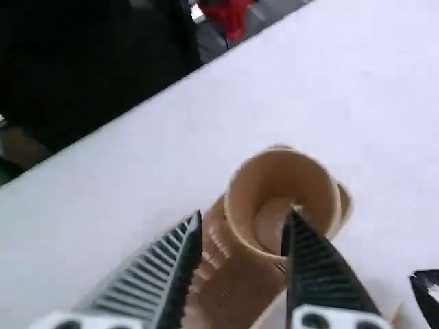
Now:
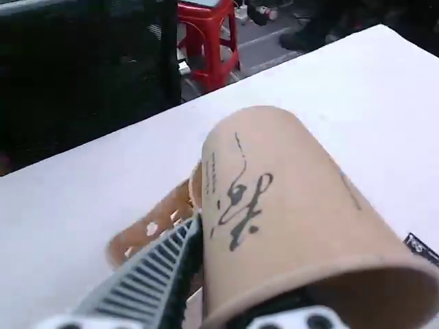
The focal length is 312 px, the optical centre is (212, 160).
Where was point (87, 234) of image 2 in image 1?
[127, 233]
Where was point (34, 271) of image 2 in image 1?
[80, 272]
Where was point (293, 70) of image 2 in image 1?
[339, 30]
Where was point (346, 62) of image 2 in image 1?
[402, 15]
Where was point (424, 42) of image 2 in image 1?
out of view
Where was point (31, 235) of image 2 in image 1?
[73, 235]
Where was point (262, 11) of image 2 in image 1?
out of view
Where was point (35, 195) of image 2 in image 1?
[71, 193]
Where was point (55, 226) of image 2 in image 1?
[95, 225]
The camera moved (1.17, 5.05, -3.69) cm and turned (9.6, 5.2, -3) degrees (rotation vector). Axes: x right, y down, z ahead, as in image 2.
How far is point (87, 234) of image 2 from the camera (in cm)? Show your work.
Match in image 1: (127, 233)
Lens distortion: small
Corrected for the turn = (127, 233) rotated by (-9.6, -5.2, 3) degrees = (84, 288)
Disparity in y = 288 - 234 = 54 px
Pixels from centre = 288 - 160 = 128 px
Depth = (focal length * move down - pixels from centre * move ahead) / disparity = (312 * 5.05 - 128 * (-3.69)) / 54 = (1575.6 - (-472.32)) / 54 = 2047.92 / 54 = 37.9 cm
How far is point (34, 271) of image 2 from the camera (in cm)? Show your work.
Match in image 1: (80, 272)
Lens distortion: small
Corrected for the turn = (80, 272) rotated by (-9.6, -5.2, 3) degrees = (25, 334)
Disparity in y = 334 - 271 = 63 px
Pixels from centre = 334 - 160 = 174 px
Depth = (focal length * move down - pixels from centre * move ahead) / disparity = (312 * 5.05 - 174 * (-3.69)) / 63 = (1575.6 - (-642.06)) / 63 = 2217.66 / 63 = 35.2 cm
